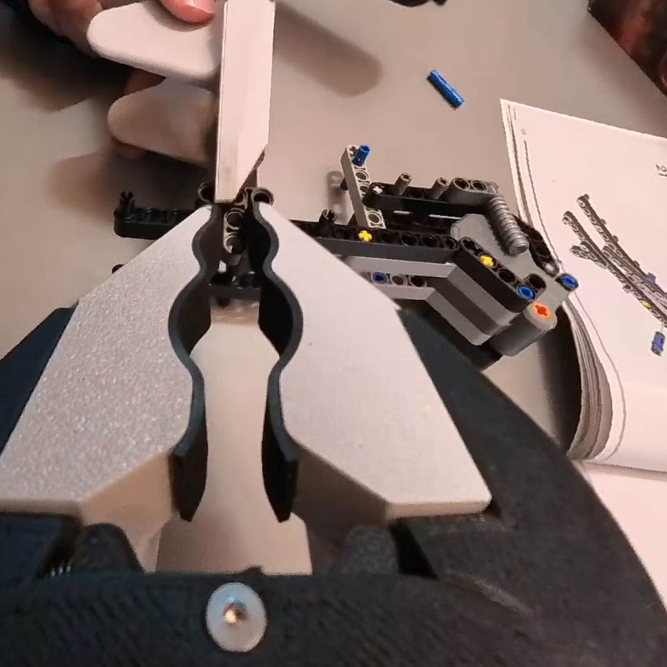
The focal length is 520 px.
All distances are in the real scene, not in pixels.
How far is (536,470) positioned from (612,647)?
2.0 cm

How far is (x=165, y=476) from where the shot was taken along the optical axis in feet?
0.230

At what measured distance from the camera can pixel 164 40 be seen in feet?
0.476

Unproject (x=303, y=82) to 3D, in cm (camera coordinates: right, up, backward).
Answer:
(-1.6, 12.7, -24.9)

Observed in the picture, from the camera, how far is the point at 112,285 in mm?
93

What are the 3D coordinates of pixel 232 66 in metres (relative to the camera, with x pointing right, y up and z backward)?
(-0.030, 0.079, -0.140)

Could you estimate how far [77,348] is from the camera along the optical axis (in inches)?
3.14

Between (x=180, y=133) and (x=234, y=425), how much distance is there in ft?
0.366

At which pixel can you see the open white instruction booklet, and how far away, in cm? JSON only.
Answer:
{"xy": [661, 280], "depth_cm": 28.6}

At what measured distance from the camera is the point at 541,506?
0.240ft

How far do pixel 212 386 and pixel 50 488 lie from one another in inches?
5.09

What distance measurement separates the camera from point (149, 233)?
0.159m

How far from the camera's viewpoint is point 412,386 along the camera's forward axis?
8.5cm

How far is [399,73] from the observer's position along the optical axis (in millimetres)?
275

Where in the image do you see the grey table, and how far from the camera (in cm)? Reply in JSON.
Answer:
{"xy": [18, 106], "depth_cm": 18.8}
